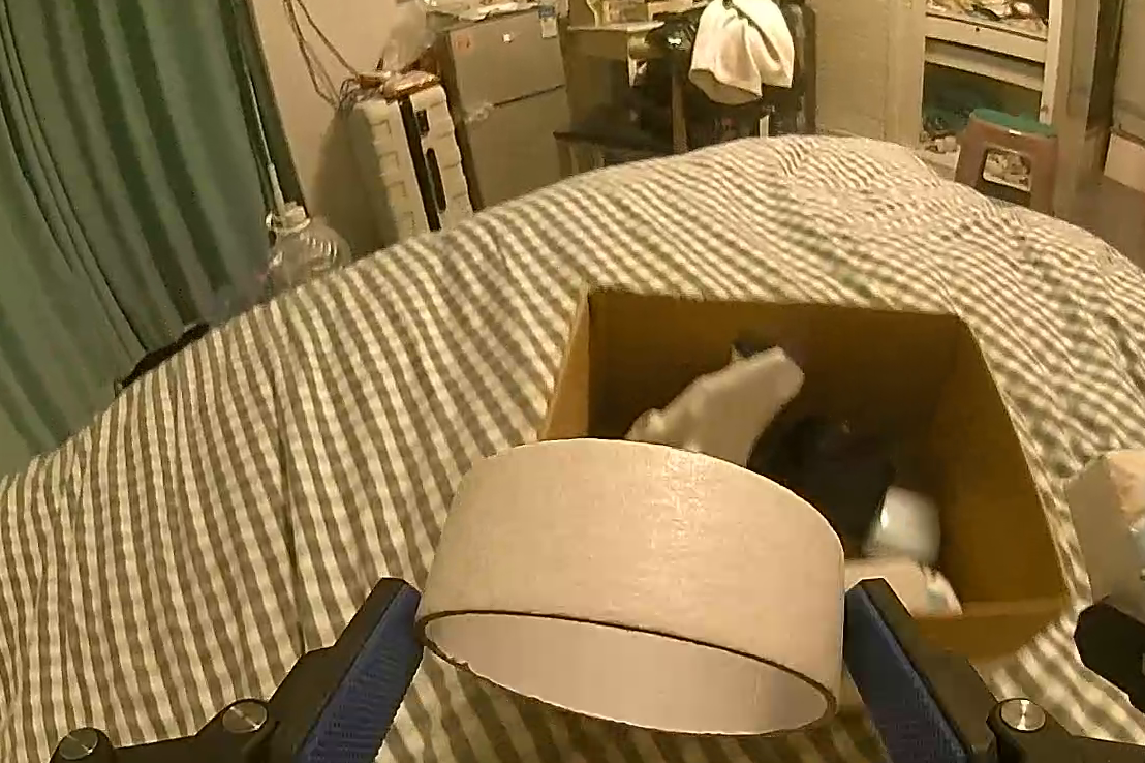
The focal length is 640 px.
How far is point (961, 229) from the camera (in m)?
0.632
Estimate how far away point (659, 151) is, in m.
1.624
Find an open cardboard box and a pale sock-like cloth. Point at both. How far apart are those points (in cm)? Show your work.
Open cardboard box: pixel (997, 498), depth ≈ 27.0 cm
Pale sock-like cloth: pixel (729, 400), depth ≈ 30.9 cm
Gap in the image plane ≈ 13.8 cm
Depth gap = 30.9 - 27.0 = 3.9 cm
Distance = √(gap in the image plane² + depth gap²) = √(13.8² + 3.9²) = 14.3 cm
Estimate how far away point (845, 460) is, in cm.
32.9
